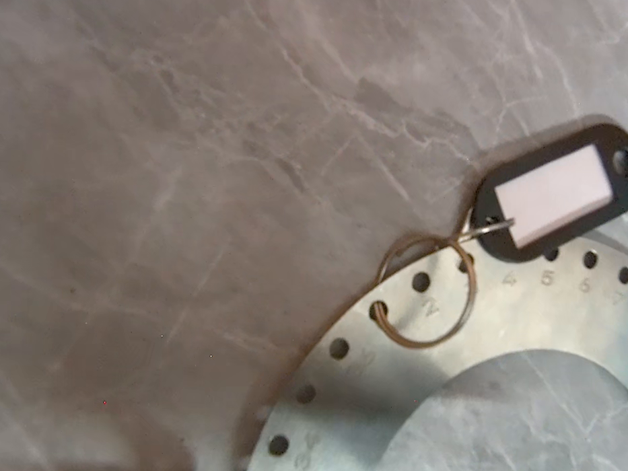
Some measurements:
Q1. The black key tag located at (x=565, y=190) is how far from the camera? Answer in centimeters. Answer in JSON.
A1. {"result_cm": 10.3}

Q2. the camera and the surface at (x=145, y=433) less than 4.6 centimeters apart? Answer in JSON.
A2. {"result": false}

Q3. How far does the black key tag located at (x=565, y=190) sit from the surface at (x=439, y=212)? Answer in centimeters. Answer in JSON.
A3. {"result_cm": 3.2}

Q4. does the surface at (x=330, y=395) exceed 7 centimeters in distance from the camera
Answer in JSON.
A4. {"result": true}

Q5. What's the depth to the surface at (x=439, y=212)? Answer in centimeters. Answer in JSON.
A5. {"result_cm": 10.4}

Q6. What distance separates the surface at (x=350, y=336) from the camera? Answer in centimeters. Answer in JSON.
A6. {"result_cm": 10.4}

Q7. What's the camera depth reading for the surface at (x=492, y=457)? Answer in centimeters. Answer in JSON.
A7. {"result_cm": 10.9}

